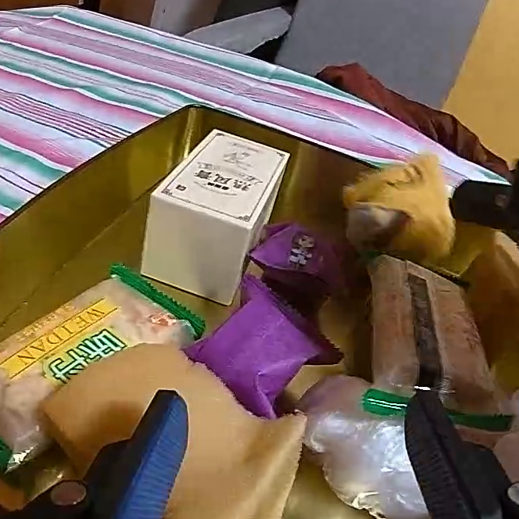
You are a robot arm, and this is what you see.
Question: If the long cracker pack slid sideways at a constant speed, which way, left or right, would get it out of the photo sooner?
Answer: right

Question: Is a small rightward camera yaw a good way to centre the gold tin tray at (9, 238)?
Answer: no

